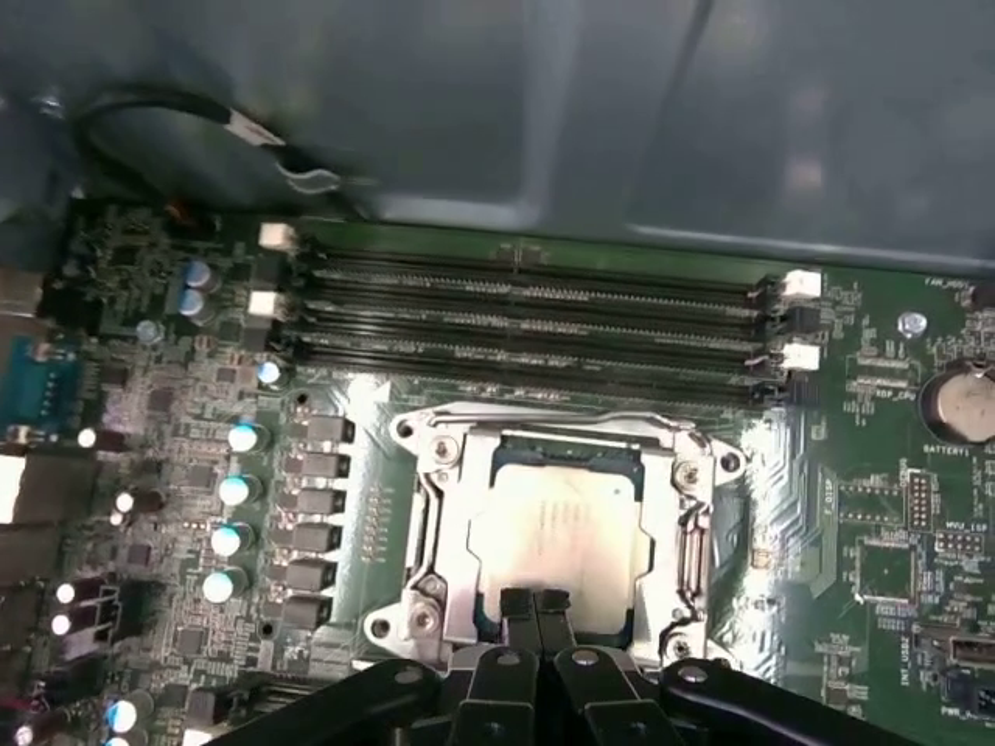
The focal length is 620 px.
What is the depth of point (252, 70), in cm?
13.0
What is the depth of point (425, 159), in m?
0.16
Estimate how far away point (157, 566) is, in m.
0.18
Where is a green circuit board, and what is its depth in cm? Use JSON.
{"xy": [855, 535], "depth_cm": 17.3}
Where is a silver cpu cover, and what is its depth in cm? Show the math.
Pixel: (499, 521)
Edges: (411, 531), (709, 547)
Apparent span = √((709 − 411)² + (547 − 531)²) = 298 px
True span ≈ 8.2 cm
Distance from the camera = focal length × true span ÷ apparent span = 620 × 8.2 ÷ 298 = 17.1 cm
